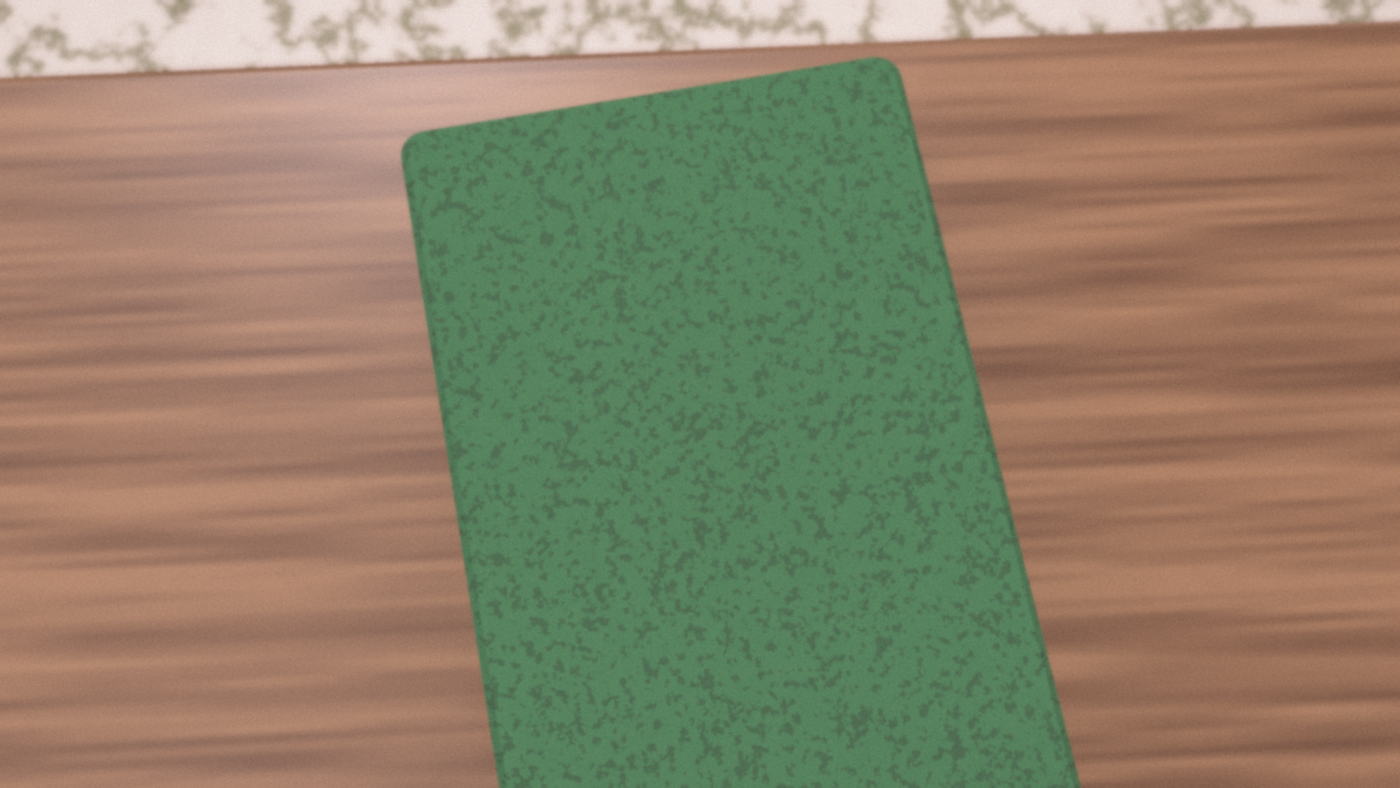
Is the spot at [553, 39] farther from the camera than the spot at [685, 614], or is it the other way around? The spot at [553, 39].
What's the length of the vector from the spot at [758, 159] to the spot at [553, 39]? Roughly 101.5 centimetres.
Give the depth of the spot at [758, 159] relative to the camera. Roughly 21.2 centimetres.
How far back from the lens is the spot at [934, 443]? Roughly 20.2 centimetres.
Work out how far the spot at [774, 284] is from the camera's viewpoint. Roughly 20.7 centimetres.
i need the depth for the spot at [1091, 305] Roughly 23.3 centimetres.
